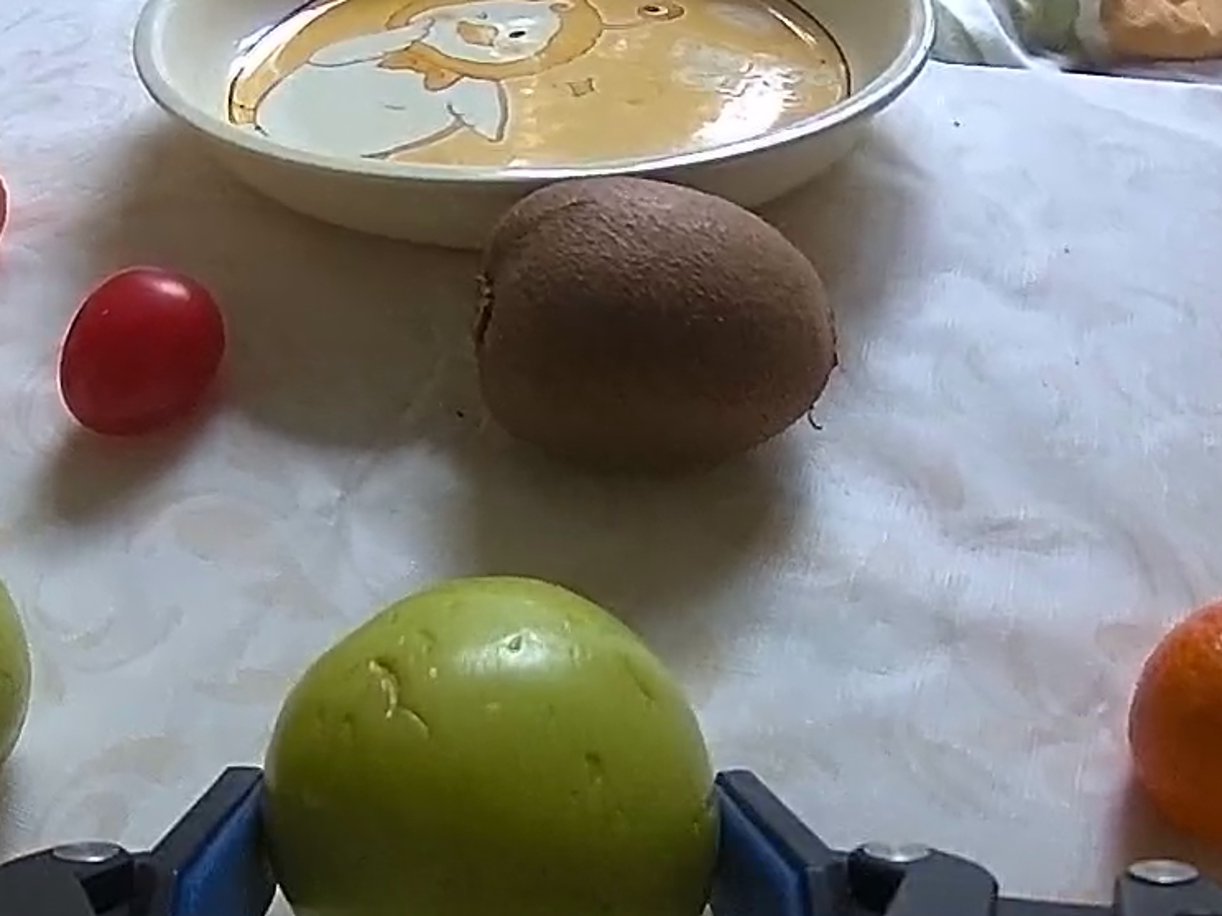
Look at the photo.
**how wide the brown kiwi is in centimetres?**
My estimate is 5.9 cm.

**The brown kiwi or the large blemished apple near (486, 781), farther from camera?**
Looks like the brown kiwi.

